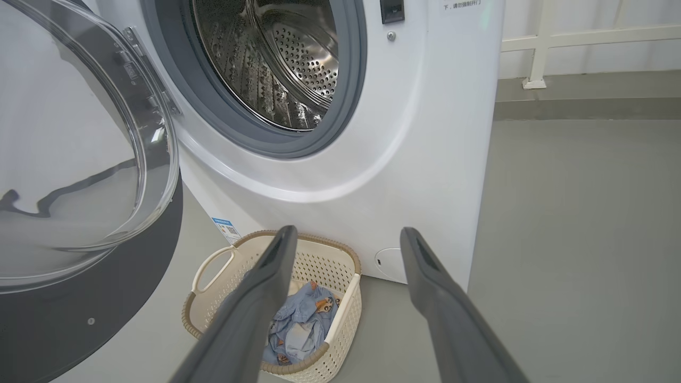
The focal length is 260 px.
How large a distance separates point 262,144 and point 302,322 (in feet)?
0.989

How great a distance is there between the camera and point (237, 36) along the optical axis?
0.489m

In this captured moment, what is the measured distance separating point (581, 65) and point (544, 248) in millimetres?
805

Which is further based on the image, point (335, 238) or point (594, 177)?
point (594, 177)

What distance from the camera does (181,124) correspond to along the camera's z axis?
46.8cm

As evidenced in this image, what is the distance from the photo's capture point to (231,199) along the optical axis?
0.549 meters

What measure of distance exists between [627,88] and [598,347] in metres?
0.852

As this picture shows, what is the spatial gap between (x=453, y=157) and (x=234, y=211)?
0.465 m

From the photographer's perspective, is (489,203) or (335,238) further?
(489,203)

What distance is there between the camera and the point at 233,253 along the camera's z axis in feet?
1.726

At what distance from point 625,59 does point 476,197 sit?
1044mm

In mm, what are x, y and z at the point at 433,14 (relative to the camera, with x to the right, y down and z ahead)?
(81, -149, 220)

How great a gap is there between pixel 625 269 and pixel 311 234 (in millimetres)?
564

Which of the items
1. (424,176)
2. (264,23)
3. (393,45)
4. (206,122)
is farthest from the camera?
(264,23)

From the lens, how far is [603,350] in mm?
358

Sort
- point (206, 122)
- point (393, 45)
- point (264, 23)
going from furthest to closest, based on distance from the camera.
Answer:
point (264, 23) → point (206, 122) → point (393, 45)

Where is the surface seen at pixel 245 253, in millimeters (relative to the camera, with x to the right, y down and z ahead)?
(-190, 129, 543)

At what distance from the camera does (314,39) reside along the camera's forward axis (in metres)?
0.563

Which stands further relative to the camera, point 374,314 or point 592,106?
point 592,106

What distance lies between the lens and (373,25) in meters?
0.257

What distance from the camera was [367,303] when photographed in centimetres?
50.7

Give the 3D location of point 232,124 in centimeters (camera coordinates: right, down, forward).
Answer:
(-17.4, -10.8, 43.4)

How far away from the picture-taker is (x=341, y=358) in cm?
39.8
